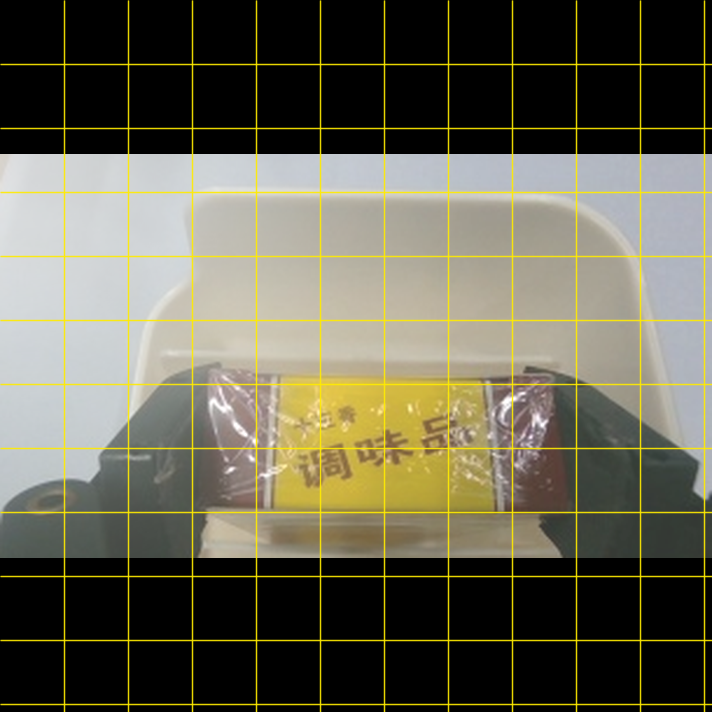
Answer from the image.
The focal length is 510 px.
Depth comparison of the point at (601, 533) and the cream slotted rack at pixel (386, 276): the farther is the cream slotted rack at pixel (386, 276).
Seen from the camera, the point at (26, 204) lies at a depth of 0.242 metres.
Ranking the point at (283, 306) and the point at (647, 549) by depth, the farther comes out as the point at (283, 306).
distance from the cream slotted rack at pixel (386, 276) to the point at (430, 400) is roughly 0.095 metres
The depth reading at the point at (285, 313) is 0.186 metres.
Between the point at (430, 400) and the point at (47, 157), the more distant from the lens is the point at (47, 157).
